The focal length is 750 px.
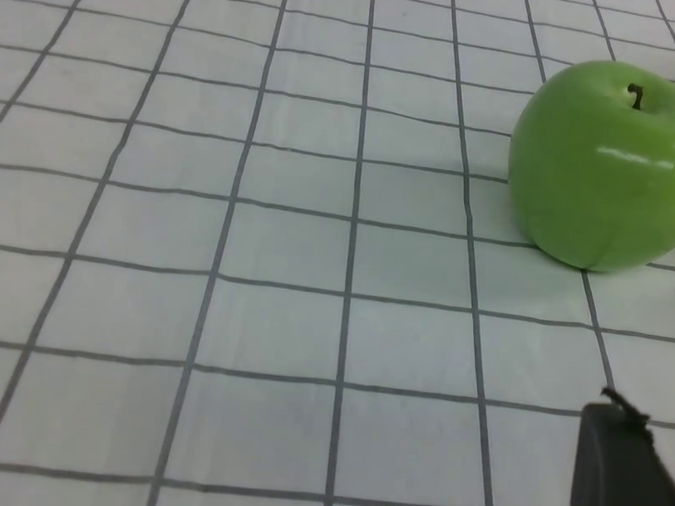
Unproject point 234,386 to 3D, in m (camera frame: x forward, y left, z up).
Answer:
(0.236, 0.032, -0.042)

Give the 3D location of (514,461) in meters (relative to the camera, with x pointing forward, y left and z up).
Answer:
(0.230, -0.055, -0.065)

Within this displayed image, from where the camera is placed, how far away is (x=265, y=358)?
9.65 inches

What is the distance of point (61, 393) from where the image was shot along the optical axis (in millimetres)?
227

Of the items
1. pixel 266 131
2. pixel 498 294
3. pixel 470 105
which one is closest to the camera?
pixel 498 294

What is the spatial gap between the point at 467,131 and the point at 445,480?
0.611ft

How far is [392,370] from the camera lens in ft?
0.814

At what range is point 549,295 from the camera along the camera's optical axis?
0.935ft

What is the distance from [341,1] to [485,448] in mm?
285

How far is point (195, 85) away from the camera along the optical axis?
347mm

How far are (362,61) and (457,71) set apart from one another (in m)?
0.052

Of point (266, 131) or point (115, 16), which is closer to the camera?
point (266, 131)

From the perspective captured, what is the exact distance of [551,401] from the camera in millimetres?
248

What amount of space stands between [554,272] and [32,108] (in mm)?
221

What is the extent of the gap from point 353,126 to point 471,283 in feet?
0.333

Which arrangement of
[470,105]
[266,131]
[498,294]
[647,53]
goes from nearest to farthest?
1. [498,294]
2. [266,131]
3. [470,105]
4. [647,53]

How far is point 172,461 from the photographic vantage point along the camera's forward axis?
0.216 metres

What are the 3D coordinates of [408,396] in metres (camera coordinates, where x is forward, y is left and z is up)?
(0.241, -0.023, -0.047)

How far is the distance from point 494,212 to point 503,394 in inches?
3.70

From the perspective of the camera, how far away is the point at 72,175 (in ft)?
0.961

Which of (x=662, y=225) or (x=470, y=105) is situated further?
(x=470, y=105)

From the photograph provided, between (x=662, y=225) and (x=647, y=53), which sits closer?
(x=662, y=225)

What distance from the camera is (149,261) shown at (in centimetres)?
26.8
